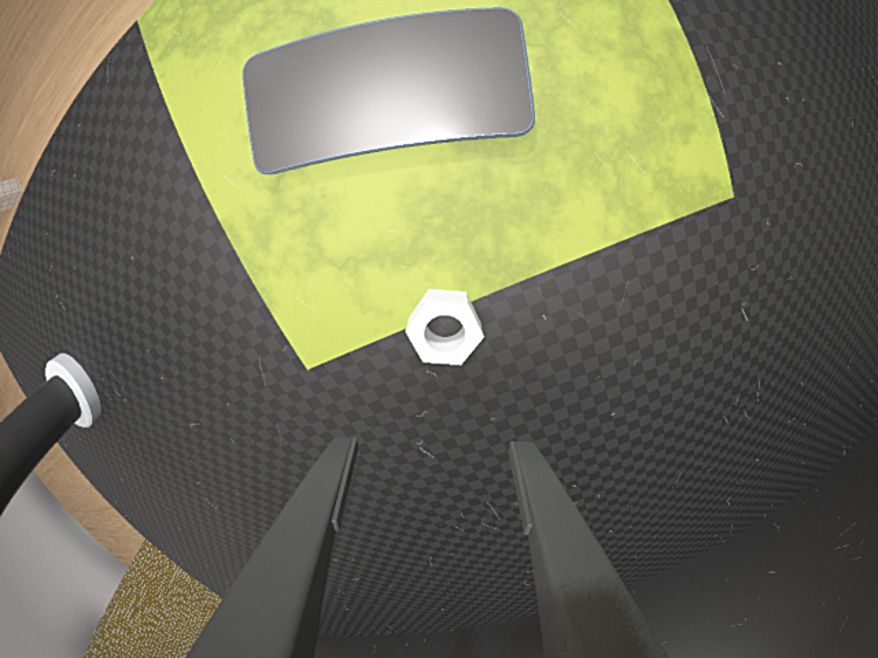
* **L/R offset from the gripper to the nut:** right 0.2 centimetres
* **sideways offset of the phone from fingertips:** left 2.5 centimetres
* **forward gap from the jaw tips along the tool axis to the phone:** 11.1 centimetres
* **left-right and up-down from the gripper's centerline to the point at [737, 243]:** right 21.6 centimetres, up 5.8 centimetres
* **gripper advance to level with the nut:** 10.4 centimetres
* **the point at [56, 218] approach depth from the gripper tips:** 12.7 centimetres
